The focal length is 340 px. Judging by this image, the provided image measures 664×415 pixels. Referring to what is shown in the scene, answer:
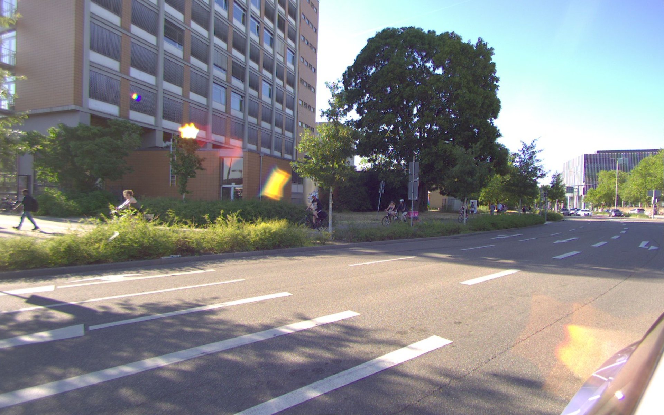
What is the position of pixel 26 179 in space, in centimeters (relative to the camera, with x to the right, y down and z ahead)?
(-2060, -159, 2347)

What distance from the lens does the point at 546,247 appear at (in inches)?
530

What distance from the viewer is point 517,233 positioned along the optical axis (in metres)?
20.1

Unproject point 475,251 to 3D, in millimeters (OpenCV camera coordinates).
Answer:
(5175, 1612, 12046)

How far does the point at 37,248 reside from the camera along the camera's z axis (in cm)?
784

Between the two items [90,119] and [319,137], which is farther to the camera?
[90,119]

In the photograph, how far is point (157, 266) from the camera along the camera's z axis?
8.27 m

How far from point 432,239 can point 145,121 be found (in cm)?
2780

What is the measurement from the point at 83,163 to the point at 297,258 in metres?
20.3

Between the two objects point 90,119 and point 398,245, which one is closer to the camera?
point 398,245

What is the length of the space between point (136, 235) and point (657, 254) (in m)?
16.1

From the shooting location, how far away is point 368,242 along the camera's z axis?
1399 centimetres

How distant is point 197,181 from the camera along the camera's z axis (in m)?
27.0

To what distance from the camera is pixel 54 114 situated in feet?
87.8

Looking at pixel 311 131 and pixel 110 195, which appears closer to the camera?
pixel 311 131

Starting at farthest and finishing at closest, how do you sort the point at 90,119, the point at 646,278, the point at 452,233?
the point at 90,119 > the point at 452,233 > the point at 646,278

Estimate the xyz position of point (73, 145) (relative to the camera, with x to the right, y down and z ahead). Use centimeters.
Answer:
(-1667, -368, 2256)

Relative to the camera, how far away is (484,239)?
16.4m

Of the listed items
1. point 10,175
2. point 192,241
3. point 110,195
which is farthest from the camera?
point 10,175

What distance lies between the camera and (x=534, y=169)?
2851 centimetres

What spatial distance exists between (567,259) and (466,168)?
37.6ft

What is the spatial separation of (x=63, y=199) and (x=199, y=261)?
61.0 feet

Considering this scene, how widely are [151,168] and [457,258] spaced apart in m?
26.0
